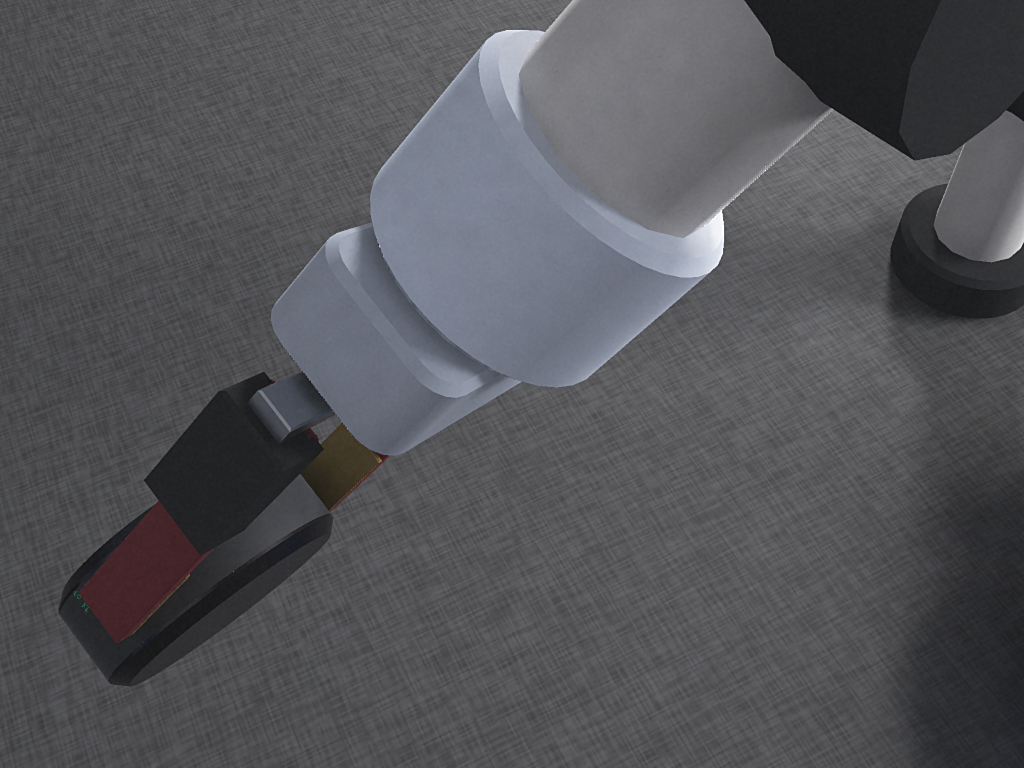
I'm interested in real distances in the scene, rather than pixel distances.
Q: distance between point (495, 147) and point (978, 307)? ~0.566 metres
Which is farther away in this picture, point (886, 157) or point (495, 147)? Point (886, 157)
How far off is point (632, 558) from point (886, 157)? ~0.373 metres
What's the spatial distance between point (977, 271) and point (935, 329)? ~0.043 metres
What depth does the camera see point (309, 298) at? ~0.258 metres
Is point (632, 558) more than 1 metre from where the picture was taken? Nope
